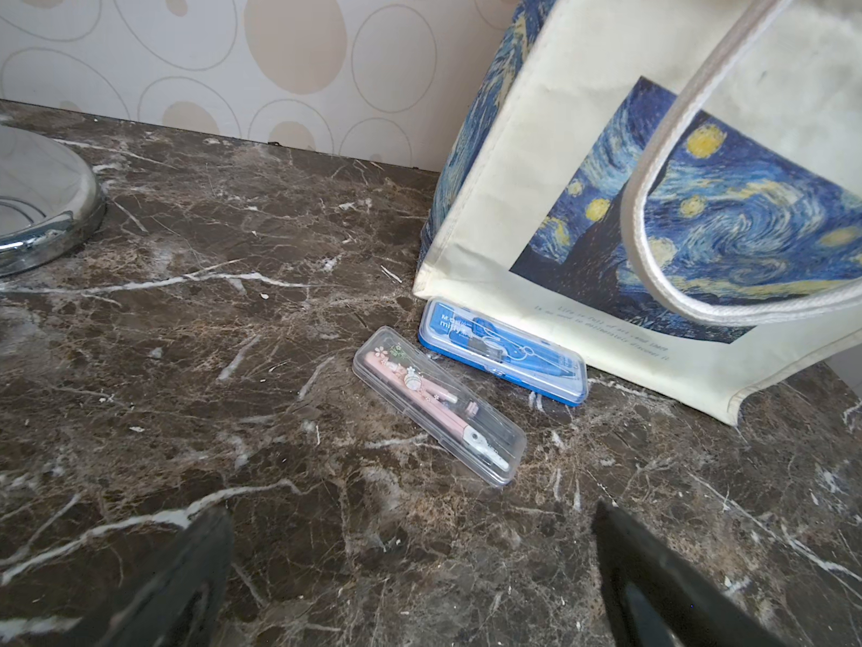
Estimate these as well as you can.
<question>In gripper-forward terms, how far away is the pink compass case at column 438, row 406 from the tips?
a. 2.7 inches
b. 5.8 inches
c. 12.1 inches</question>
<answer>b</answer>
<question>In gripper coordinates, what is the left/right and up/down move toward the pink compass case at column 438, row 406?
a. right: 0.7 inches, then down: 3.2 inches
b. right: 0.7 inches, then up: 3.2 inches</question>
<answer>a</answer>
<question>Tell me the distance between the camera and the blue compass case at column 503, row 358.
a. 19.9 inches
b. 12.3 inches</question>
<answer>b</answer>
